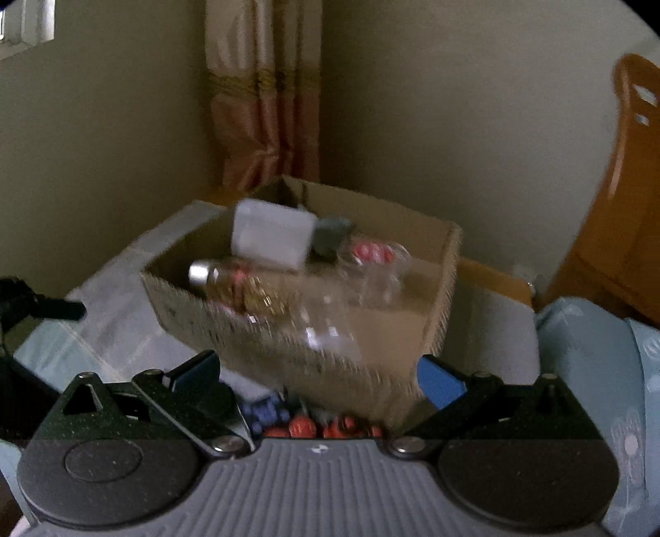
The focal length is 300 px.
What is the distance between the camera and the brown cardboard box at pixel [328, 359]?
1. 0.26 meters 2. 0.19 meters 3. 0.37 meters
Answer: 2. 0.19 meters
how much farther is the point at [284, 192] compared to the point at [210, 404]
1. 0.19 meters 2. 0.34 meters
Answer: 1. 0.19 meters
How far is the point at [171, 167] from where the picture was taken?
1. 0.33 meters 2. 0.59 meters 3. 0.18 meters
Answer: 2. 0.59 meters
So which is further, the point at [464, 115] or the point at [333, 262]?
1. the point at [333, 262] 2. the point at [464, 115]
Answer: 2. the point at [464, 115]
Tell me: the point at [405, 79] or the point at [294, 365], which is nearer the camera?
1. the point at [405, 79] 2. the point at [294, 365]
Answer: 2. the point at [294, 365]
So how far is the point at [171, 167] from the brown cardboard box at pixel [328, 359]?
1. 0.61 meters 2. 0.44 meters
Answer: 1. 0.61 meters
